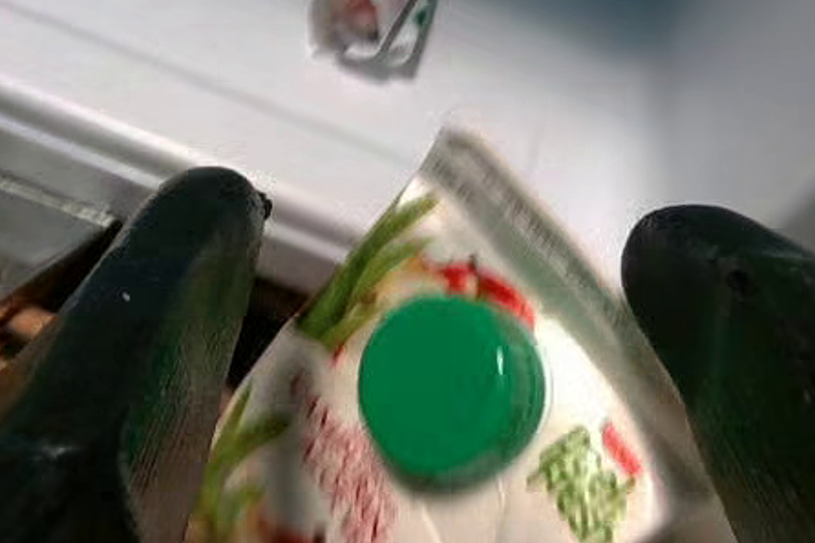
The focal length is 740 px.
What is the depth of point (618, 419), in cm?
10.0
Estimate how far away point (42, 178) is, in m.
0.21
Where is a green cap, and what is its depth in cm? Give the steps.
Location: (452, 370)
Edges: (451, 297), (451, 485)
Apparent size = 485 - 297 = 188 px
Physical size ≈ 2.6 cm
Distance from the camera = focal length * physical size / apparent size = 740 * 2.6 / 188 = 10.2 cm
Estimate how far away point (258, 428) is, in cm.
12.6
